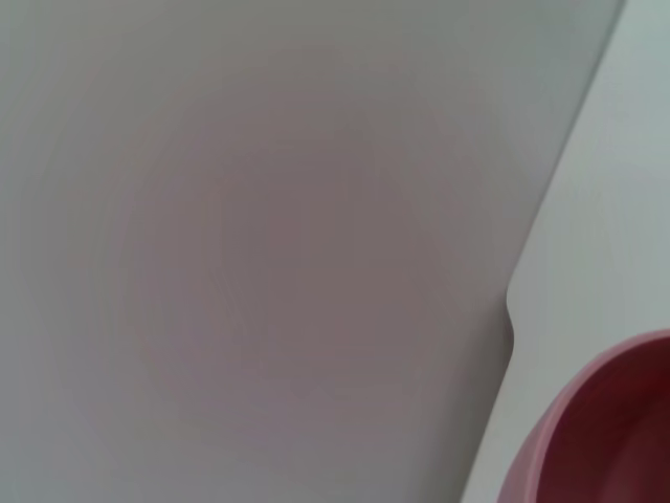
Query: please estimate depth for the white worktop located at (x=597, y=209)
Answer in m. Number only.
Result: 0.423
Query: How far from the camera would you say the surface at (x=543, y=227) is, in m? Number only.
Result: 0.449
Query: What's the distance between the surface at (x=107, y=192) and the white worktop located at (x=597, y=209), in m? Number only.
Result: 0.308
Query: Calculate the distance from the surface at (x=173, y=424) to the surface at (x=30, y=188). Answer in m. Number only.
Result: 0.119
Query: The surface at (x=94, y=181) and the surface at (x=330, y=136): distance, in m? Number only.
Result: 0.135
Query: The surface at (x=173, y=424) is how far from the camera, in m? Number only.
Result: 0.289
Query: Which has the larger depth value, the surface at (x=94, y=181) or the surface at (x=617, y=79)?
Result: surface at (x=617, y=79)
